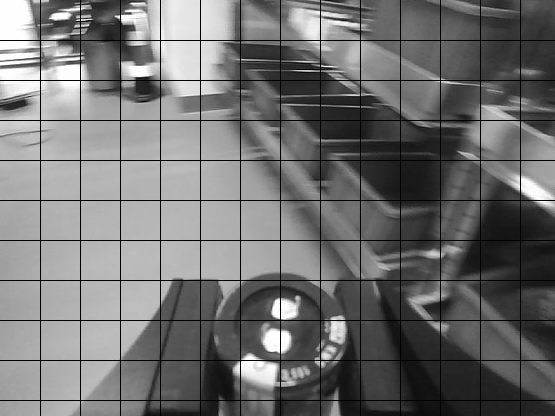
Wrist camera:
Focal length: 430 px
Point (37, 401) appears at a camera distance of 122 centimetres.
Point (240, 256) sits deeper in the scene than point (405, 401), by 162 centimetres.
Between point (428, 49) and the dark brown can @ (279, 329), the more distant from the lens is point (428, 49).
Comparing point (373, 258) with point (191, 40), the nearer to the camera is point (373, 258).
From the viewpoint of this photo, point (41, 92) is 281 centimetres away.
